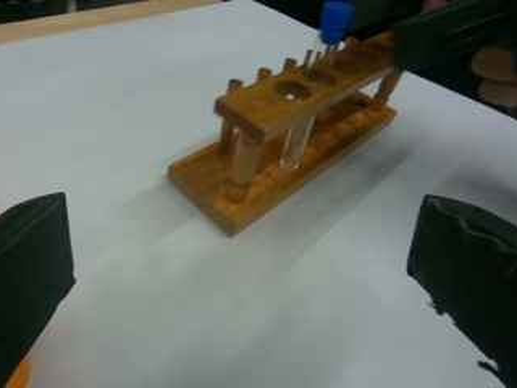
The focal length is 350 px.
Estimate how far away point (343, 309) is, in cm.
20.5
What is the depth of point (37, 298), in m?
0.072
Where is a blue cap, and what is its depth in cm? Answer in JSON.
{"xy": [336, 28], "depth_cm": 19.7}
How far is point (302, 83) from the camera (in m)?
0.210
